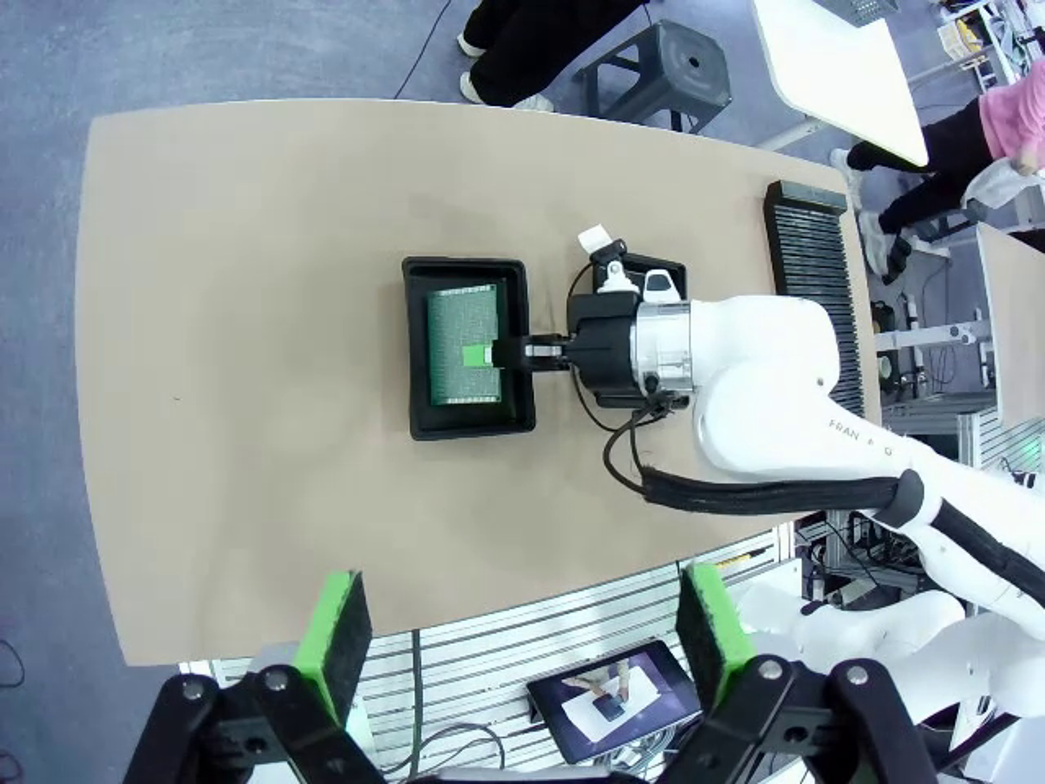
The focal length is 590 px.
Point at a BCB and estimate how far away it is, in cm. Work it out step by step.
Pixel: (454, 342)
Opposite edges: (462, 288), (465, 403)
Size in the image = sqrt((465 - 462)^2 + (403 - 288)^2) = 115 px
True size ≈ 12.4 cm
Distance = focal length * true size / size in the image = 590 * 12.4 / 115 = 63.6 cm
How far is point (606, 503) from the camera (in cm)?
70.9
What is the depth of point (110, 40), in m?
1.121
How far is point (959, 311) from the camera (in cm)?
283.8
